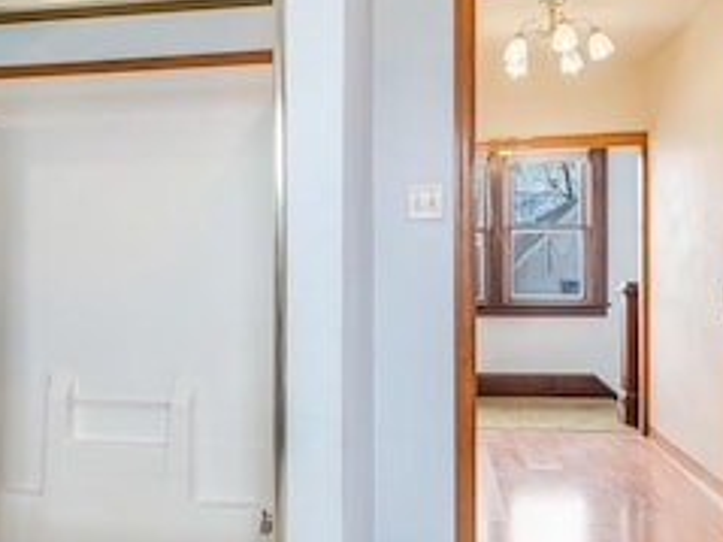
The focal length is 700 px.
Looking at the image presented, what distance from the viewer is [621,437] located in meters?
4.69

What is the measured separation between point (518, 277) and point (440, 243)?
4222 millimetres

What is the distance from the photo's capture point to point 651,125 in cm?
460

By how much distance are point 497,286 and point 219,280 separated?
429cm

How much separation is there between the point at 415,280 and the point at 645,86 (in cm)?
314

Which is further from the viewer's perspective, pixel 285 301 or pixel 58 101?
pixel 58 101

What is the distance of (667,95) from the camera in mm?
4309

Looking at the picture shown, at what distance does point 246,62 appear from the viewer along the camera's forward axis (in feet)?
7.42

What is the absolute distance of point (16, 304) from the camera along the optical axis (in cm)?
234

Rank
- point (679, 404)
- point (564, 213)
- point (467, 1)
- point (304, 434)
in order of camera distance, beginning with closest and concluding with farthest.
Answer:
point (304, 434), point (467, 1), point (679, 404), point (564, 213)

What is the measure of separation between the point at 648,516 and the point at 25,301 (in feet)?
8.99

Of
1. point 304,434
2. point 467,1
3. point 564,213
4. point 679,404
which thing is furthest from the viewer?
point 564,213

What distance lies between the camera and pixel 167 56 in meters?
2.29

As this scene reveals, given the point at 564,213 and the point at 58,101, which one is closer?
the point at 58,101

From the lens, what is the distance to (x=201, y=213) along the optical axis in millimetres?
2330

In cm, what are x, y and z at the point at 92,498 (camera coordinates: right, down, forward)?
(-93, 77, 232)

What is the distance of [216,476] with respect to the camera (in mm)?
2313

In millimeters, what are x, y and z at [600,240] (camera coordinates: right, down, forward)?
(2048, -266, 6219)

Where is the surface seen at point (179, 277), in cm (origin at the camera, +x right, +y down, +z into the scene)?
(-63, 2, 233)

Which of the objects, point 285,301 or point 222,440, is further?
point 222,440

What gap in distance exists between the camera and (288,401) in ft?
4.59

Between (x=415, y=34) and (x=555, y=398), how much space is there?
449 cm

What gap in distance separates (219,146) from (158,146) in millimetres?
212
